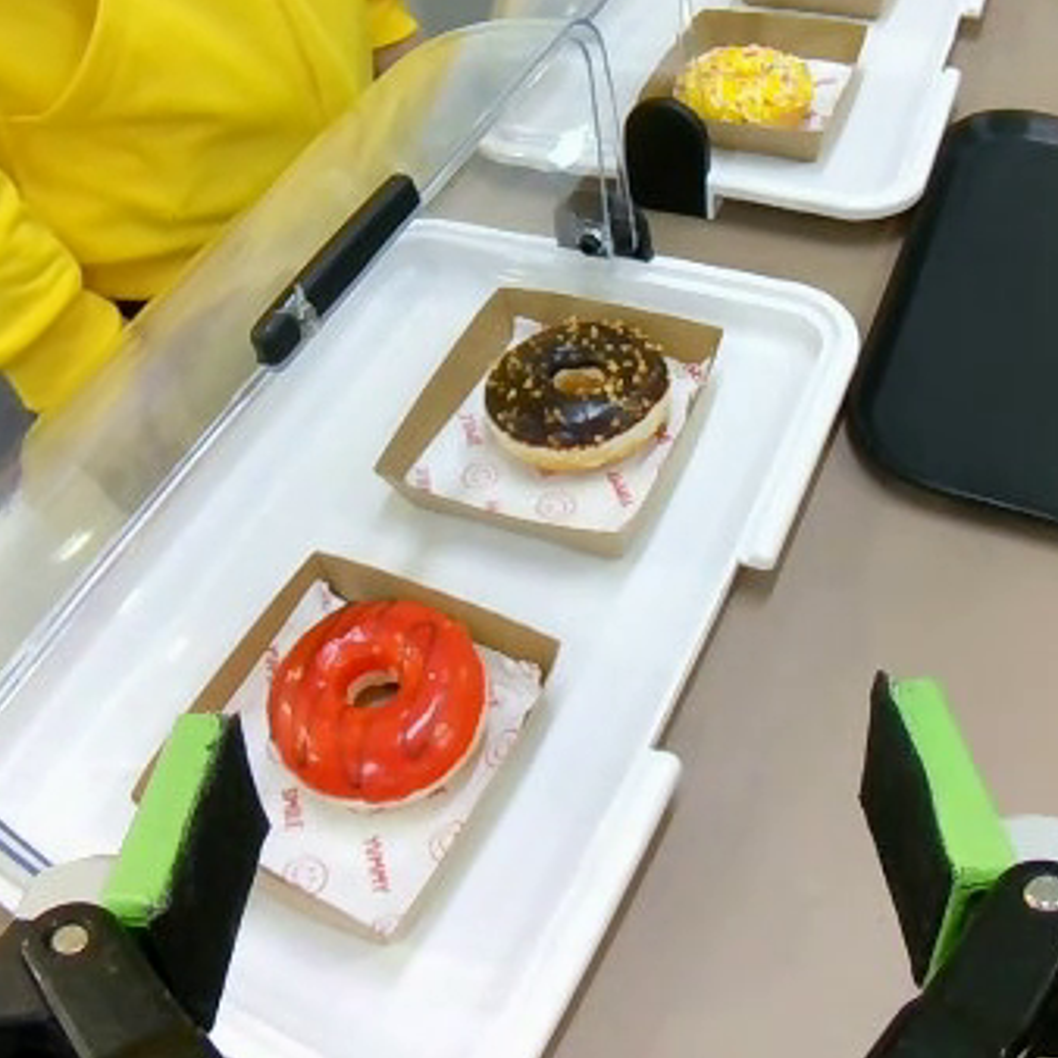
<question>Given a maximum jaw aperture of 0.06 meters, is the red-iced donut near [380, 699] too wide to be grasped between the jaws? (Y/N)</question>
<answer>Y</answer>
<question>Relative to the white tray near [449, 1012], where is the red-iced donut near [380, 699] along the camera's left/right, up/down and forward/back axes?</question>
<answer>Left 0.029 meters, up 0.103 meters, forward 0.078 meters</answer>
